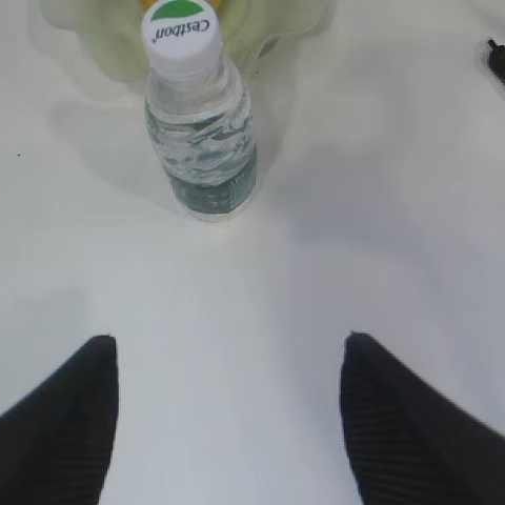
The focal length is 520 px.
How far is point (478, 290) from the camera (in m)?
0.34
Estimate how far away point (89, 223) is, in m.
0.38
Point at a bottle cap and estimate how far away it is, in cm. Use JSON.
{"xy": [180, 28], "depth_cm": 20.7}
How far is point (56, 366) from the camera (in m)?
0.35
